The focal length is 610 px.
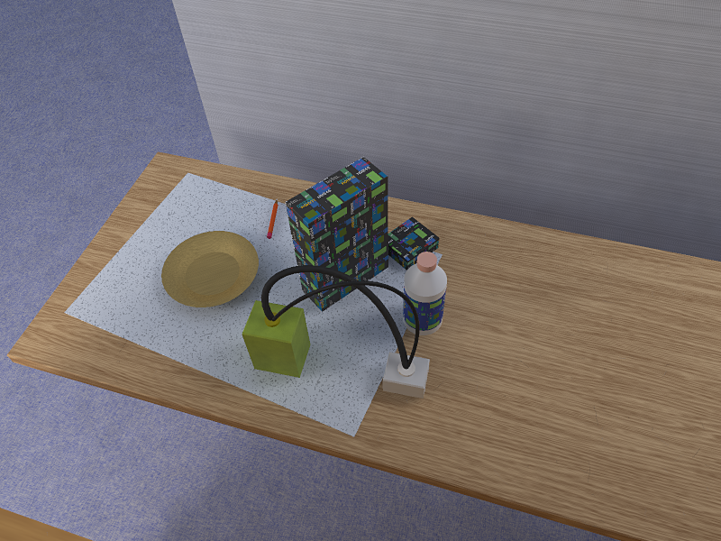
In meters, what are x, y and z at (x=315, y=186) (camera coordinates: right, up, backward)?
(-0.068, 0.129, -0.939)

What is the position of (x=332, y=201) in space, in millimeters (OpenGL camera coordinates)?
(-42, 103, -918)

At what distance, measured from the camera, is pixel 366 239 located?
102.0 centimetres

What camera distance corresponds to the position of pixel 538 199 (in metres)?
1.426

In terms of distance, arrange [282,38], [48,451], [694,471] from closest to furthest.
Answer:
[694,471] → [282,38] → [48,451]

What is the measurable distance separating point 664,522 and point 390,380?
16.70 inches

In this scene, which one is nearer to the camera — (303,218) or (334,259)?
(303,218)

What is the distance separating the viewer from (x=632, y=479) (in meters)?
0.881

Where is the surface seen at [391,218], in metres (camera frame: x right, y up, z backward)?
(0.061, 0.102, -1.204)

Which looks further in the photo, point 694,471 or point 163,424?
point 163,424

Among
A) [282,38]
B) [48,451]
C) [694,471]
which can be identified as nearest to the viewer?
[694,471]

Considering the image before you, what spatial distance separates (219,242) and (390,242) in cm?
32.6

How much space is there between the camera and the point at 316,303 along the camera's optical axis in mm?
1073

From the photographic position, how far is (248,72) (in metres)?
1.393

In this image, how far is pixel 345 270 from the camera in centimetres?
104.0

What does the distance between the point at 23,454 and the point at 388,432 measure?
1.351 metres

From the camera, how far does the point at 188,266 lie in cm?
114.4

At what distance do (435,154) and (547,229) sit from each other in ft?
1.174

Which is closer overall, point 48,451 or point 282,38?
point 282,38

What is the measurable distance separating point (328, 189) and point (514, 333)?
397mm

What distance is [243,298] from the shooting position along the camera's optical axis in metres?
1.099

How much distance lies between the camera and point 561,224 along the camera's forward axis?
1.467 meters

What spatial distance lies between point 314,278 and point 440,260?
0.261 m
